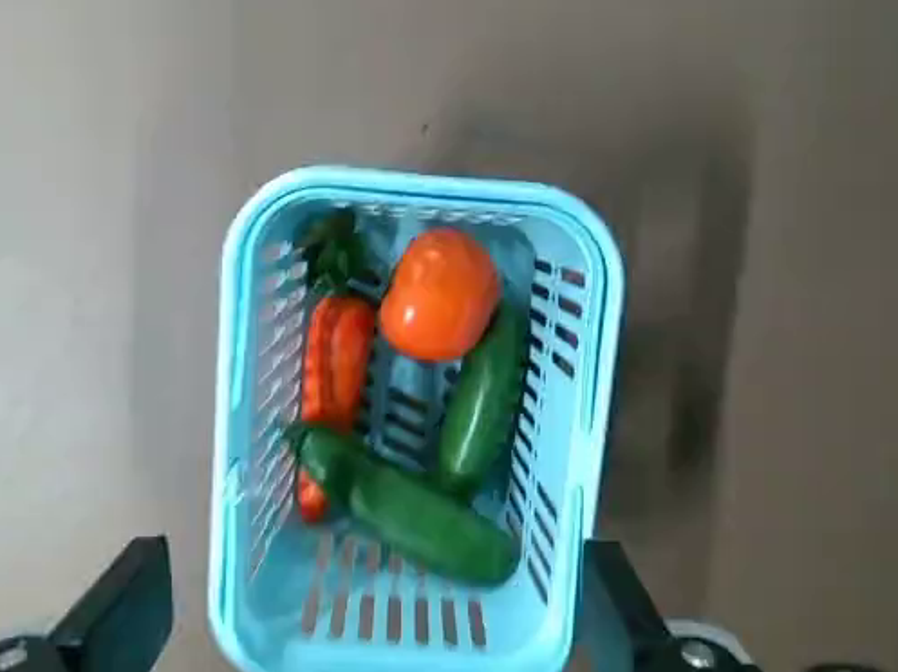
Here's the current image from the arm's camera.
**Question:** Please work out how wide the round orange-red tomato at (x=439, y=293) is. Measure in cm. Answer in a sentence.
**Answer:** To fit around the round orange-red tomato at (x=439, y=293), the fingers should spread 7 cm.

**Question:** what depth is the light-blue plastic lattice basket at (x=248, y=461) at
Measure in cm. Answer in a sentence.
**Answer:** The distance from the camera to the light-blue plastic lattice basket at (x=248, y=461) is 38 cm.

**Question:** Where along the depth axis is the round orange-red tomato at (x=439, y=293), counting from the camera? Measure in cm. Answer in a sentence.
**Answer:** The range from the camera to the round orange-red tomato at (x=439, y=293) is 42 cm.

